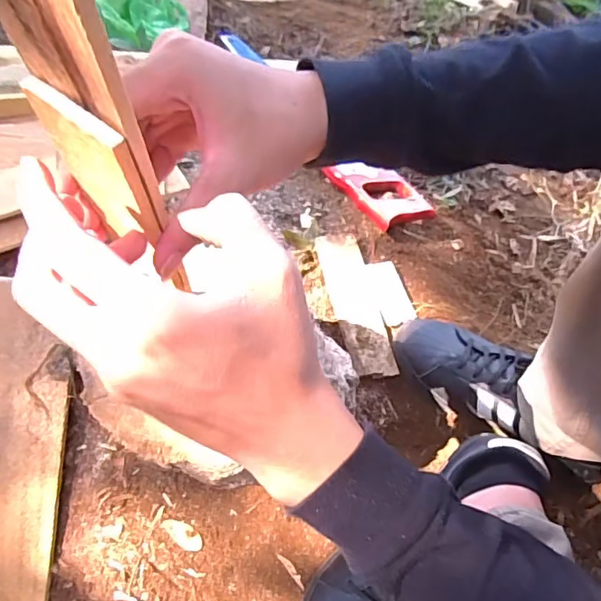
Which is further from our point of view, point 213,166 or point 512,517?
point 512,517

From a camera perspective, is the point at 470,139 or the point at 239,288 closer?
the point at 239,288

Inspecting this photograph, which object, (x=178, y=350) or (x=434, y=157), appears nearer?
(x=178, y=350)

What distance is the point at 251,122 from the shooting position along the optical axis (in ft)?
0.921

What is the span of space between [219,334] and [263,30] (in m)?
0.943

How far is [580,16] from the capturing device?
110.5 centimetres

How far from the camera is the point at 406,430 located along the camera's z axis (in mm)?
555

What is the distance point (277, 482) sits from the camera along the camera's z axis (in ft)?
0.732

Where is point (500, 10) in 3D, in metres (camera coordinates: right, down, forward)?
(0.381, -0.537, 1.103)

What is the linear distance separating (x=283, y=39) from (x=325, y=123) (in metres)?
0.795

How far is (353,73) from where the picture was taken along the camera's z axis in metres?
0.311

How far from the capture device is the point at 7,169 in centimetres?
56.5

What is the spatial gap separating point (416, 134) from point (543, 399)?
10.59 inches

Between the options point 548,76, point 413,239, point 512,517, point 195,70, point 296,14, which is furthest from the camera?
point 296,14

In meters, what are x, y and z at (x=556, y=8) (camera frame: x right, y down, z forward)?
(0.486, -0.536, 1.097)

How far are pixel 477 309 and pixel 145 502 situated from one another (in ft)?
1.542

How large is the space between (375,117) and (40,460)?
0.438 m

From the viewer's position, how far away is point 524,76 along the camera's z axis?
31.9 centimetres

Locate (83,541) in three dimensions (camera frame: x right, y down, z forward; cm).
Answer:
(-22.0, 24.6, 48.9)

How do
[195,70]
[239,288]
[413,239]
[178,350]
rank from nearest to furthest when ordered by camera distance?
[178,350] < [239,288] < [195,70] < [413,239]

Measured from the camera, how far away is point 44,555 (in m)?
0.486

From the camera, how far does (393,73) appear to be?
0.308 metres

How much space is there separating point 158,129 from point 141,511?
372 mm
